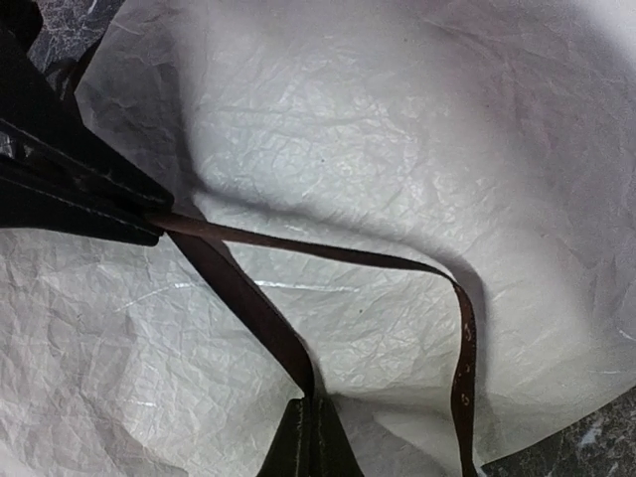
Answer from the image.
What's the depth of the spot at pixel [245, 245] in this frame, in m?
0.105 m
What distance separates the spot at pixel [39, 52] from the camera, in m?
0.159 m
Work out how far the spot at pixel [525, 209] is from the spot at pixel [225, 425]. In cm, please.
12.1 cm
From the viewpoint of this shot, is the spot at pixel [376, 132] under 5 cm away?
no
